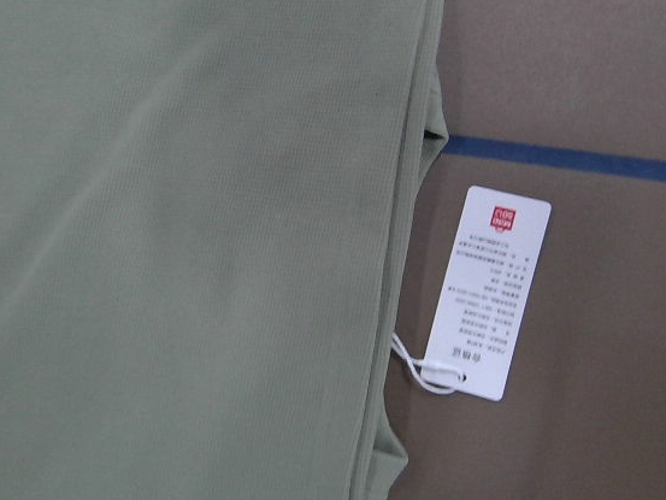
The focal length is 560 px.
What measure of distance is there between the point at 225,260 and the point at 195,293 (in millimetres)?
23

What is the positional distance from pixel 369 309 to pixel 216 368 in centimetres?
8.4

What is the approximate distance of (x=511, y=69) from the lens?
0.910 feet

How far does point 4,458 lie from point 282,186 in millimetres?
206

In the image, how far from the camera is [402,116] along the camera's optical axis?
277 millimetres

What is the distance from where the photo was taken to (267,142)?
287 mm

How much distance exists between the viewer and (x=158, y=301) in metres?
0.289

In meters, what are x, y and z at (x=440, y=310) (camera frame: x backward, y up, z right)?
(-0.276, -0.030, 0.053)

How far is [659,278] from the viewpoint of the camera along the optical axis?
26.5 centimetres

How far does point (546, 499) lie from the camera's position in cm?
26.5

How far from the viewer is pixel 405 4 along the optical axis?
0.933 ft

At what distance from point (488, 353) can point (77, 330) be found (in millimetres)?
211

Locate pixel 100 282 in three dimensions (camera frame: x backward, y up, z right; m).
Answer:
(-0.293, -0.017, -0.123)

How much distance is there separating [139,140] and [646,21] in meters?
0.262

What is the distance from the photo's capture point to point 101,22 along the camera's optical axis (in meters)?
0.303

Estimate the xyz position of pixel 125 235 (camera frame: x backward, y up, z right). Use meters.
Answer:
(-0.293, 0.008, -0.110)

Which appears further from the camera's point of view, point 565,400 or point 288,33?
point 288,33

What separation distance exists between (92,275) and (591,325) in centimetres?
25.3

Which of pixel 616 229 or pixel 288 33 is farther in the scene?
pixel 288 33

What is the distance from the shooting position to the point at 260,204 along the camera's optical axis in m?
0.286
